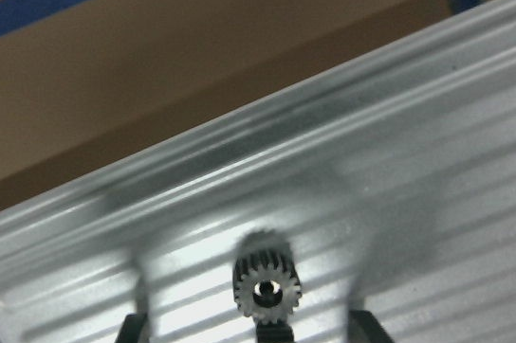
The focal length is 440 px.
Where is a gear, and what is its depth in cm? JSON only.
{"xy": [266, 279], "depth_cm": 13.5}
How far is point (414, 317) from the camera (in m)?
0.15
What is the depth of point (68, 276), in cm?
15.0
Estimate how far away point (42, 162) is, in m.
0.14
